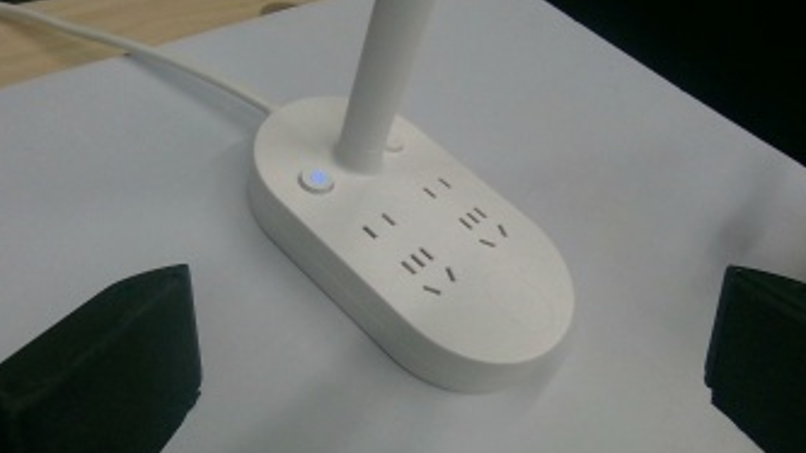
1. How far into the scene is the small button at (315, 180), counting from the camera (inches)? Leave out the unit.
9.6
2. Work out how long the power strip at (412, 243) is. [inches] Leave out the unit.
6.9
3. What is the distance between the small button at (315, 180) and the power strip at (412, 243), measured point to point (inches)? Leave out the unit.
2.1
